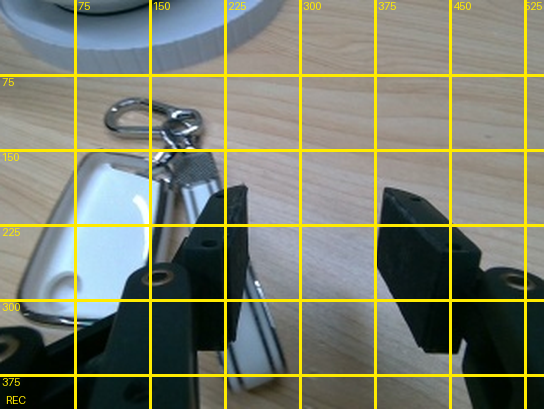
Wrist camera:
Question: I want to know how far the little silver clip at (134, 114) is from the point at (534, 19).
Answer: 8.8 in

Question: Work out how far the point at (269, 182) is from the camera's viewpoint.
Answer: 6.0 in

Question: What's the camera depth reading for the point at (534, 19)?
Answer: 8.0 in

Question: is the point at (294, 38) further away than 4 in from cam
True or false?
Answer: true

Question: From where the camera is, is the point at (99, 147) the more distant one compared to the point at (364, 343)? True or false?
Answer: true

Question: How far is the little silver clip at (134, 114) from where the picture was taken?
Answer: 6.9 in

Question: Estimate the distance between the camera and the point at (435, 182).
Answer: 5.8 in

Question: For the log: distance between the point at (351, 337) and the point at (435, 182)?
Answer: 2.9 in

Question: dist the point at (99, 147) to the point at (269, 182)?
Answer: 3.1 in

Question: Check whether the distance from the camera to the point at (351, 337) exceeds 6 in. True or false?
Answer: false

